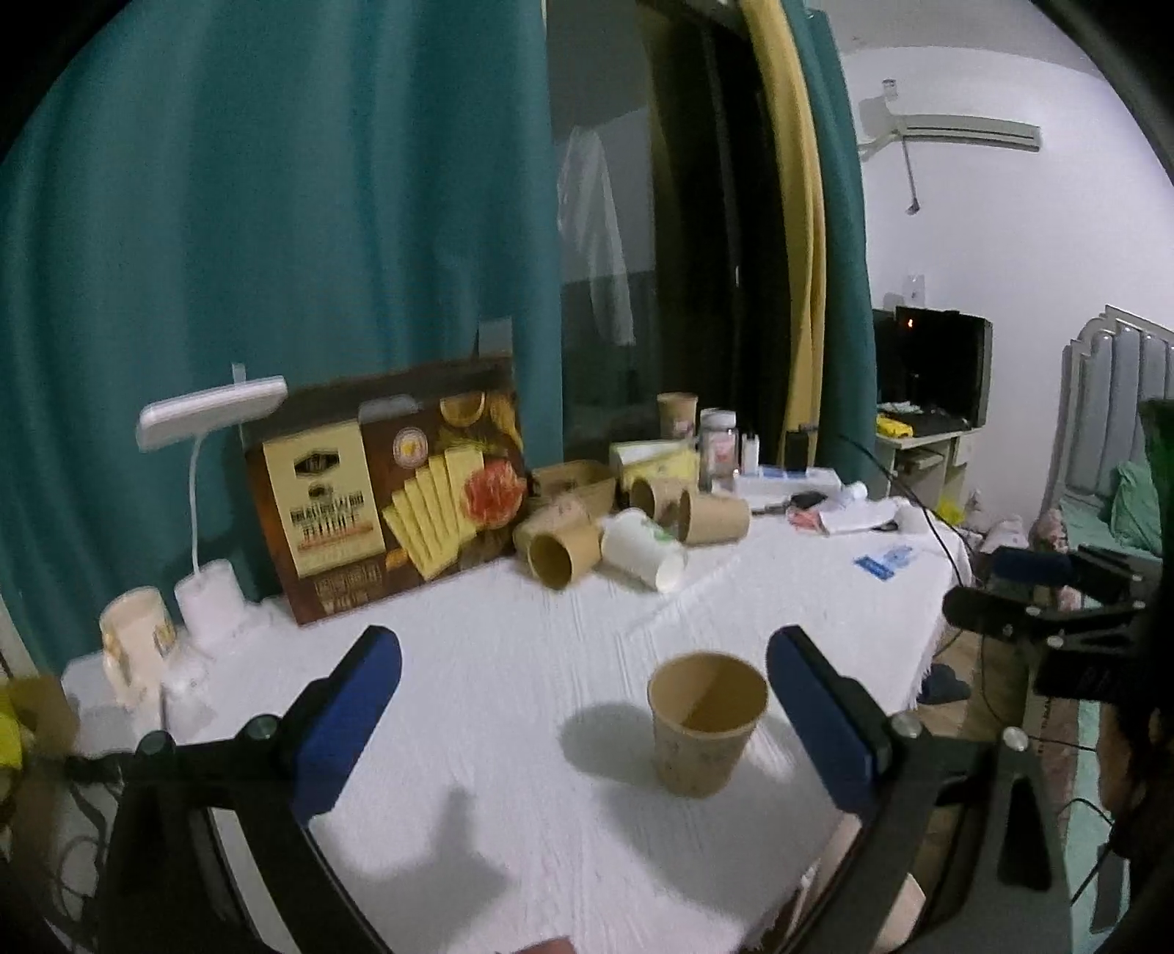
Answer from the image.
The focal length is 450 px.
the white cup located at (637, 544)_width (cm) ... 6.2
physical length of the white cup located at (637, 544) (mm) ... 98
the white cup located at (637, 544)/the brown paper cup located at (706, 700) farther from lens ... white cup
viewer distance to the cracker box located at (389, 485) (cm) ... 46.3
